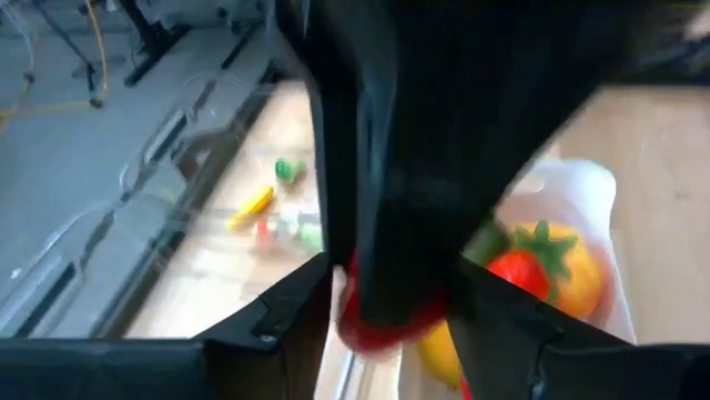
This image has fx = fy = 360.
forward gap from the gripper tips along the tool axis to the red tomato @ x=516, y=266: 3 inches
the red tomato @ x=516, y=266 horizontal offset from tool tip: right: 3 inches
